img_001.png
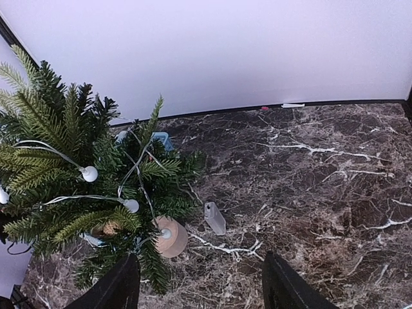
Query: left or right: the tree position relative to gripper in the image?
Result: left
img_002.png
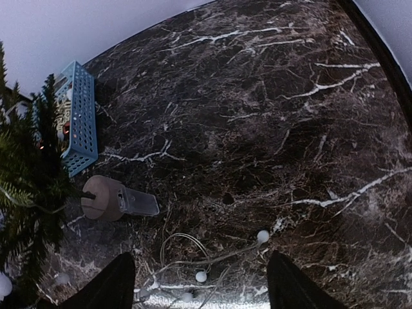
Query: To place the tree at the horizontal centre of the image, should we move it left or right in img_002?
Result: right
